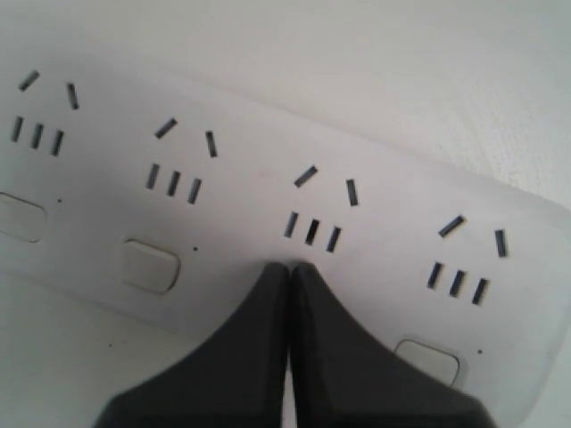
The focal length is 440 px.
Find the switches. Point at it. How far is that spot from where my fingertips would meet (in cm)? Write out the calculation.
Where the fingertips would meet: at (290, 317), depth: about 12.0 cm
Switches: at (149, 264), depth: about 13.1 cm
Forward = object depth - fingertip depth = 13.1 - 12.0 = 1.1 cm
Right of the fingertips: about -4.2 cm
Down from the fingertips: about -1.3 cm
Straight-line distance = sqrt(forward^2 + right^2 + down^2) = sqrt(1.1^2 + (-4.2)^2 + (-1.3)^2) = 4.5 cm
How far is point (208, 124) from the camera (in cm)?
12.6
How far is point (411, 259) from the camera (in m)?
0.123
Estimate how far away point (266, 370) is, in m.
0.066
